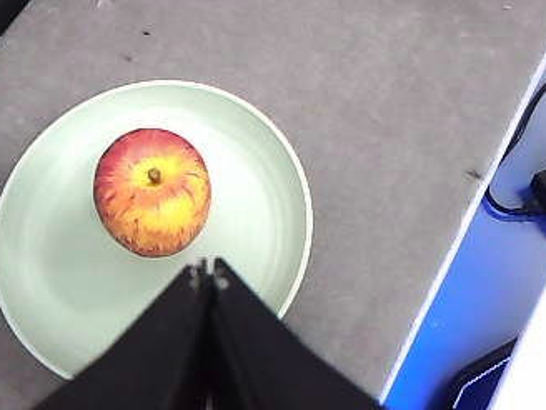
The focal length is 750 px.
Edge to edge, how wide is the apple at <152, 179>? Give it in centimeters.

6.5cm

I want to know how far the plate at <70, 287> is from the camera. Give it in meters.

0.479m

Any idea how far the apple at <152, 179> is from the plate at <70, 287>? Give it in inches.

4.4in

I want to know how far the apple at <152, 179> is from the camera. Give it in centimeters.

41.5cm

